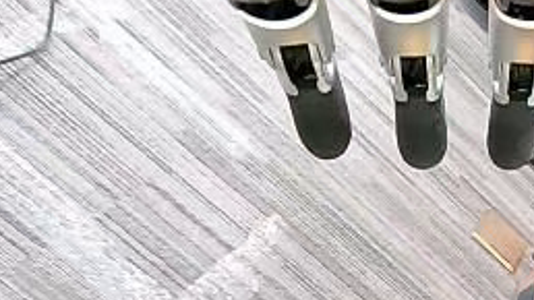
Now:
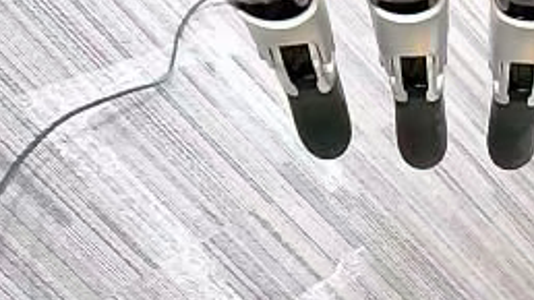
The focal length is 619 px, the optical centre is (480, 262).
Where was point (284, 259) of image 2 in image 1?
[190, 231]
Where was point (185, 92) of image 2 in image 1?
[65, 59]
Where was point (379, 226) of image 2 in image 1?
[293, 192]
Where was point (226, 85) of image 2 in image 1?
[112, 51]
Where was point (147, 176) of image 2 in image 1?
[29, 151]
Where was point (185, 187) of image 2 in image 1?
[73, 161]
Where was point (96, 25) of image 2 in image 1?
out of view
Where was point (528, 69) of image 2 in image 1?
on the gripper
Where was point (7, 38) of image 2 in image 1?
out of view
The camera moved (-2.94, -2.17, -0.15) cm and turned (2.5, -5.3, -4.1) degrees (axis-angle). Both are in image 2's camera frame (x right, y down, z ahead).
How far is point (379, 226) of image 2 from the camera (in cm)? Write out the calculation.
In image 1: (293, 192)
Lens distortion: small
Corrected for the turn = (293, 192) rotated by (-2.5, 5.3, 4.1) degrees = (359, 210)
Disparity in x = 359 - 379 = -20 px
Pixels from centre = 359 - 480 = -121 px
Depth = (focal length · move right - pixels from centre · move ahead) / disparity = (619 · (-2.94) - (-121) · (-0.15)) / (-20) = (-1819.86 - 18.15) / (-20) = -1838.01 / (-20) = 91.9 cm
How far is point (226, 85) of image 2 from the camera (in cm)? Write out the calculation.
In image 1: (112, 51)
Lens distortion: small
Corrected for the turn = (112, 51) rotated by (-2.5, 5.3, 4.1) degrees = (204, 68)
Disparity in x = 204 - 226 = -22 px
Pixels from centre = 204 - 480 = -276 px
Depth = (focal length · move right - pixels from centre · move ahead) / disparity = (619 · (-2.94) - (-276) · (-0.15)) / (-22) = (-1819.86 - 41.4) / (-22) = -1861.26 / (-22) = 84.6 cm
